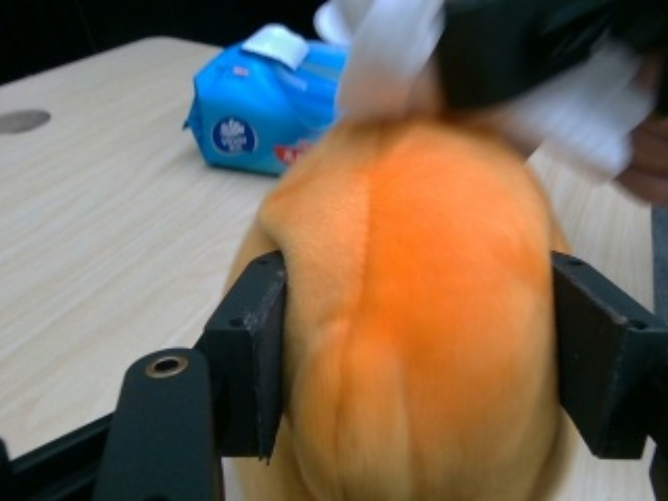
### Kindly provide the distance between the point at (307, 207) and the orange plush at (422, 282). [inches] Digits only.
1.1

### Does the gap between the lens and the point at (666, 253) exceed 36 inches? (yes/no)
Yes.

### Is the orange plush at (422, 282) more distant from the camera than 6 inches? (yes/no)
No.

### How far does the camera sit from the point at (577, 61)? [inches] Digits only.
3.7

### When you look at this picture and think about how far things are from the camera, which would you say is nearer, the point at (629, 353) or the point at (88, 82)?
point at (629, 353)

